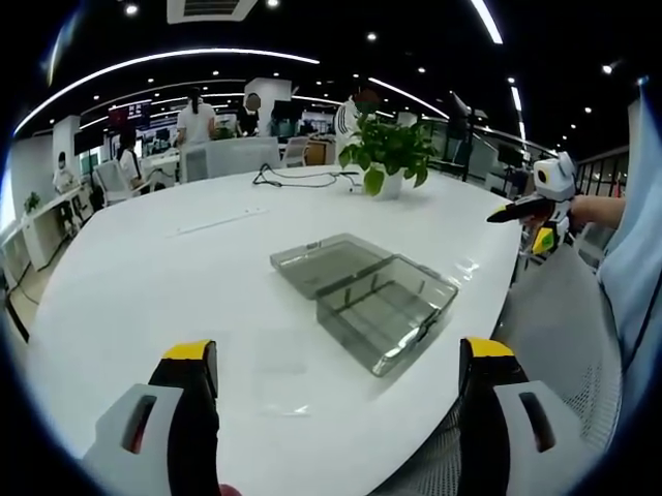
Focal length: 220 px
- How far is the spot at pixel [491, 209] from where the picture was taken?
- 35.5 in.
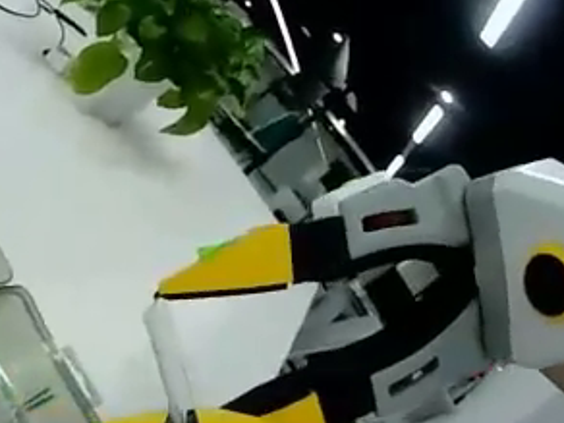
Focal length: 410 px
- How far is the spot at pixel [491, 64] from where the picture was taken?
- 125.9 in.
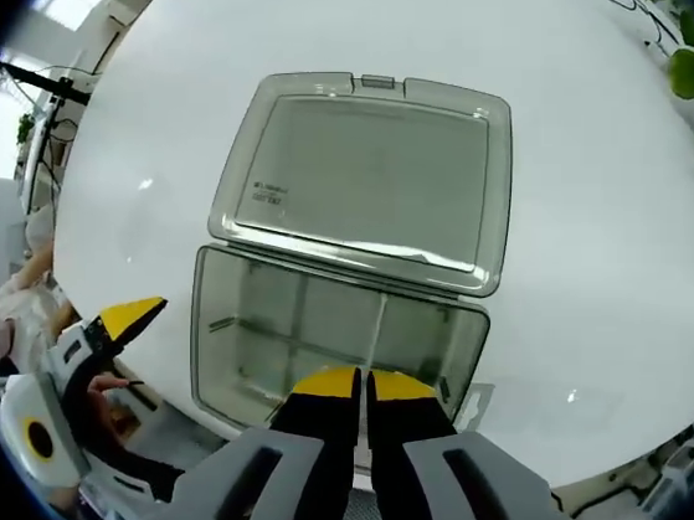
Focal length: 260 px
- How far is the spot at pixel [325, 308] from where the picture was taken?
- 6.6 in.
